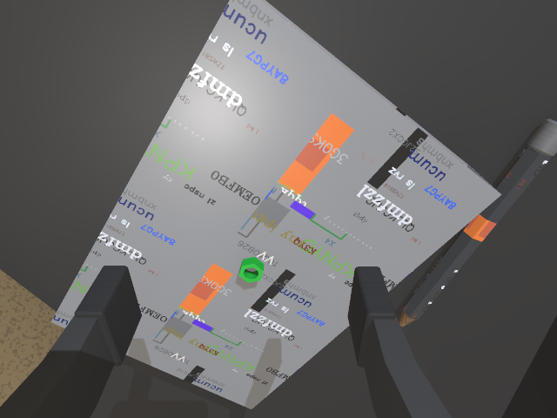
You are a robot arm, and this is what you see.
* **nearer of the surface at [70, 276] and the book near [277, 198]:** The book near [277, 198]
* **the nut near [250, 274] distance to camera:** 16.0 centimetres
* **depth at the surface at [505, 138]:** 15.9 centimetres
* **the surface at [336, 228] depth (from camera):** 15.0 centimetres
